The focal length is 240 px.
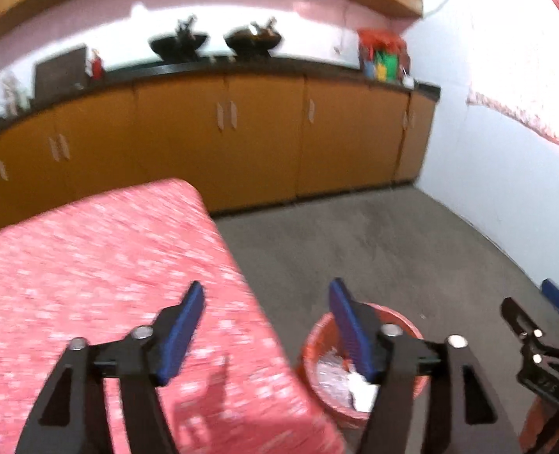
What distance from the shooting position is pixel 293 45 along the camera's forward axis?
1.295m

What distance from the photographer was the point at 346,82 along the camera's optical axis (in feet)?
3.394

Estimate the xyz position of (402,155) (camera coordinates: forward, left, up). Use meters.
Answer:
(1.482, -0.869, 0.493)

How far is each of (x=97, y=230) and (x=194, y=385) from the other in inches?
12.09

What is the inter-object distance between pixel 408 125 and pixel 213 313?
5.392 ft

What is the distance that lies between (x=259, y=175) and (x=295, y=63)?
92.0 cm

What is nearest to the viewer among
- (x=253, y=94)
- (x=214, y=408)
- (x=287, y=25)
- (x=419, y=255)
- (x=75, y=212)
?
(x=214, y=408)

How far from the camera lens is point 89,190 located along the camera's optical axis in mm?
810

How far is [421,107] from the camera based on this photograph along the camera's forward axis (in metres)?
1.308

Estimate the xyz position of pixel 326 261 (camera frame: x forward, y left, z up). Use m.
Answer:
(1.024, -0.204, -0.151)

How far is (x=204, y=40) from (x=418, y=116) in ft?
4.641

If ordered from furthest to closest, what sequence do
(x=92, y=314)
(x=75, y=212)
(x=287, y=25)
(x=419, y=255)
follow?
1. (x=287, y=25)
2. (x=419, y=255)
3. (x=75, y=212)
4. (x=92, y=314)

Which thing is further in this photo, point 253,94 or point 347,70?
point 347,70

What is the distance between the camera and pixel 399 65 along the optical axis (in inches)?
53.88

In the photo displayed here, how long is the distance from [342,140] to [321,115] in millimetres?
210

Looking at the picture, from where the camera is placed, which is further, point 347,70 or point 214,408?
point 347,70

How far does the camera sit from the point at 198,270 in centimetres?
27.7

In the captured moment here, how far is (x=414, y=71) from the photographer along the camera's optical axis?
141.9cm

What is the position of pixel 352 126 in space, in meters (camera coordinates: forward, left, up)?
(1.200, -0.406, 0.547)

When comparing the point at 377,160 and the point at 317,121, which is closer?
the point at 317,121

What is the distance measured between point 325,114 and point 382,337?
120.4 centimetres

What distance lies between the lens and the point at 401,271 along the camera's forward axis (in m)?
0.979

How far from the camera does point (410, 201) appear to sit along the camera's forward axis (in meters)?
1.540
